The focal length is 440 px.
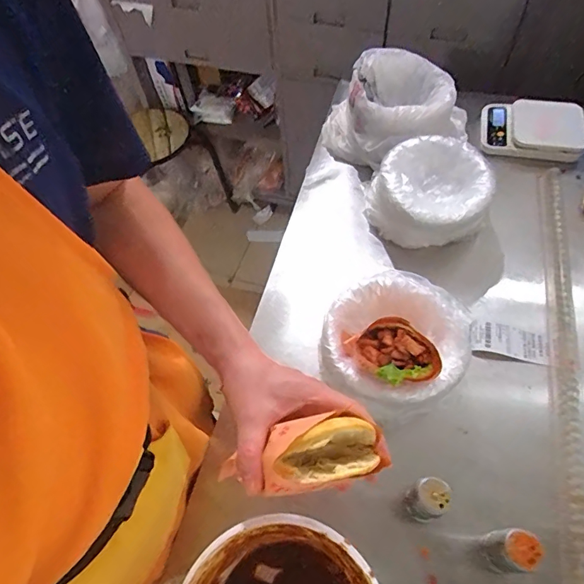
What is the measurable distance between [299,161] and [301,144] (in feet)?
0.223

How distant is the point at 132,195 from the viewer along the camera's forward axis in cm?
43.9

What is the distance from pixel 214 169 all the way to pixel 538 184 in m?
1.211

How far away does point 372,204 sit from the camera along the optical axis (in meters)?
0.779

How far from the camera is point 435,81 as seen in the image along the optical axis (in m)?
0.843

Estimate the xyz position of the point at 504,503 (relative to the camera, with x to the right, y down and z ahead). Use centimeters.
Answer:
(26.3, 26.2, 54.8)

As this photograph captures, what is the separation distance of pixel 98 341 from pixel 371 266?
57.6 centimetres

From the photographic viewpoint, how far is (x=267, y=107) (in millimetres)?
1552

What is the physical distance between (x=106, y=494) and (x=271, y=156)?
1441 mm

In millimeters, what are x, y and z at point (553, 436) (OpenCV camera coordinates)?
(344, 190, 582)

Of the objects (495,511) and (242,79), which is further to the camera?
(242,79)

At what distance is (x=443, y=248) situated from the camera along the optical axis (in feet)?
2.529

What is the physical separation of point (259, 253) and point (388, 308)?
124.3 centimetres

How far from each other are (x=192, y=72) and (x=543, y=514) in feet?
5.252

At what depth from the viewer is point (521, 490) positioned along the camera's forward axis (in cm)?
55.2

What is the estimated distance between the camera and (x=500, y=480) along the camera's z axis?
22.17 inches

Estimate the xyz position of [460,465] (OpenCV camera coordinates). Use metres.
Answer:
(0.219, 0.226, 0.577)

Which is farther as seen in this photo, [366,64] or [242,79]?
[242,79]

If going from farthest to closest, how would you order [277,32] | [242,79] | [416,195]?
1. [242,79]
2. [277,32]
3. [416,195]

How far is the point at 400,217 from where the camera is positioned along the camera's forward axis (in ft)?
2.372

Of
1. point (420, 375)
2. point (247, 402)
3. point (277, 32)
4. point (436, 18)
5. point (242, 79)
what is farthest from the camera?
point (242, 79)

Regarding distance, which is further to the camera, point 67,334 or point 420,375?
point 420,375

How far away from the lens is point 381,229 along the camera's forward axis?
773 mm
